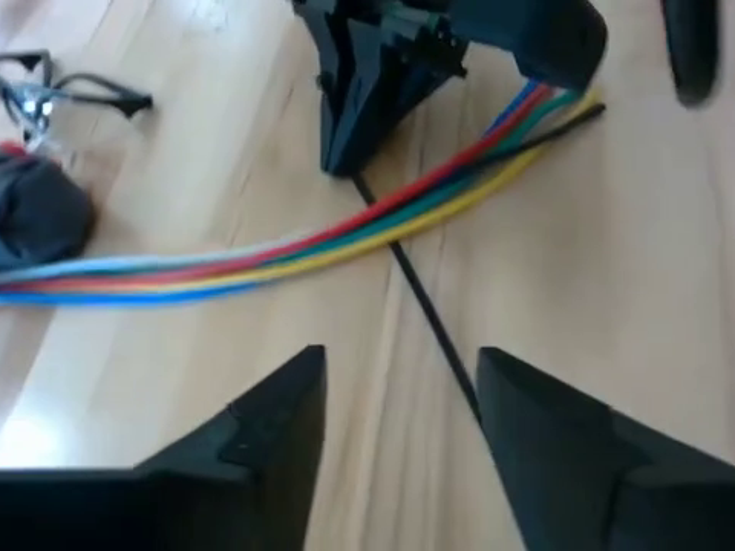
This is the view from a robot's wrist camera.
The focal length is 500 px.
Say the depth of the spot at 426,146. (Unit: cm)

25.9cm

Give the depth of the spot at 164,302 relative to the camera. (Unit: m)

0.254m

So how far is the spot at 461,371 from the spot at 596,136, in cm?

13.1cm

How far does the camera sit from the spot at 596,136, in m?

0.236m

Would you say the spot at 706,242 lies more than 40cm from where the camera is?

No

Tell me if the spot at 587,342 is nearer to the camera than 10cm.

No

